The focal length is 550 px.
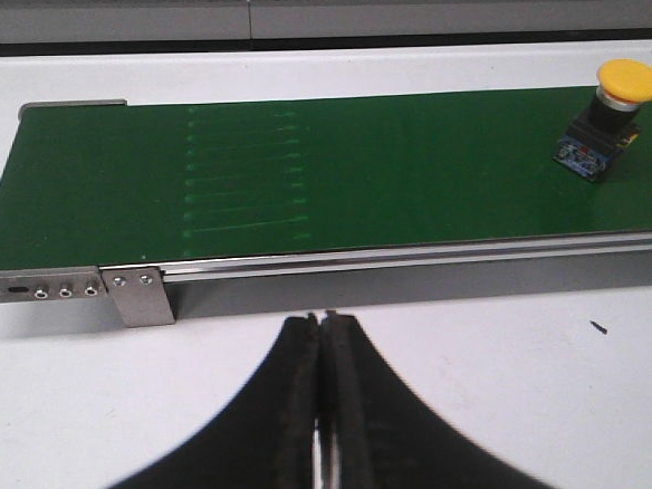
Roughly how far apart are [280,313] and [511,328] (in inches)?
6.51

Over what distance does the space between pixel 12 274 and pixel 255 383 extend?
288 millimetres

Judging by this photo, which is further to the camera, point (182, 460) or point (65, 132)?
point (65, 132)

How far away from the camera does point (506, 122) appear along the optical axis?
0.424 meters

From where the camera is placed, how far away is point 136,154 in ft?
1.269

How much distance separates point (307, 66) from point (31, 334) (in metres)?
0.363

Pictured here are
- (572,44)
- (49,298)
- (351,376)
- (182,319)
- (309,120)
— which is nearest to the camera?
(351,376)

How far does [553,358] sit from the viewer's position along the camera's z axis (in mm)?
384

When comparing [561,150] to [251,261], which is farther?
[561,150]

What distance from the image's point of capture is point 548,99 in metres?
0.443

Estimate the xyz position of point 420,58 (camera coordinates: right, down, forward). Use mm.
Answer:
(101, -200, 586)

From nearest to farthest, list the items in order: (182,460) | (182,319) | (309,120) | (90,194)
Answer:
1. (182,460)
2. (90,194)
3. (182,319)
4. (309,120)

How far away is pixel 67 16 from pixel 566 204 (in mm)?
492

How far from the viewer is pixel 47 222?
13.62 inches

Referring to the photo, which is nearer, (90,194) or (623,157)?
(90,194)

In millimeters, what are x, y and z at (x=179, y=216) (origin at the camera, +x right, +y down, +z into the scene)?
(-96, -19, 355)

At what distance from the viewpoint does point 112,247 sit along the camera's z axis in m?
0.337

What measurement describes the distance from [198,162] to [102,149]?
70mm

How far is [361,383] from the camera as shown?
0.284ft

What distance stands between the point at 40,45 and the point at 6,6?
4.8 centimetres

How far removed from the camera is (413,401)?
0.269ft

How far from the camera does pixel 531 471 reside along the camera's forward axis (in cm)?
34.0

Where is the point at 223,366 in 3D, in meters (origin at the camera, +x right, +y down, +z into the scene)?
(-0.068, 0.081, 0.368)
